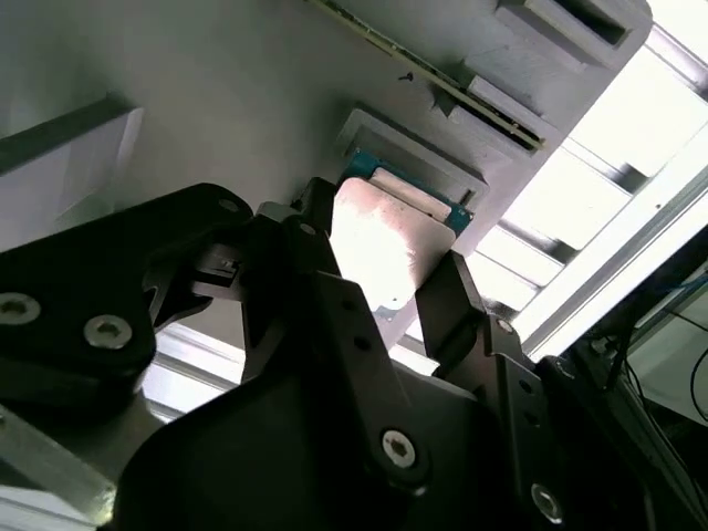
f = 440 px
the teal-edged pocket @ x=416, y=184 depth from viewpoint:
0.142 m
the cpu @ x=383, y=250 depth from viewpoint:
0.150 m
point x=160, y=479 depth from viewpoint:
0.054 m
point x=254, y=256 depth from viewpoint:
0.109 m
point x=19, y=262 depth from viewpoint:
0.069 m
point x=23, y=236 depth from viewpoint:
0.125 m
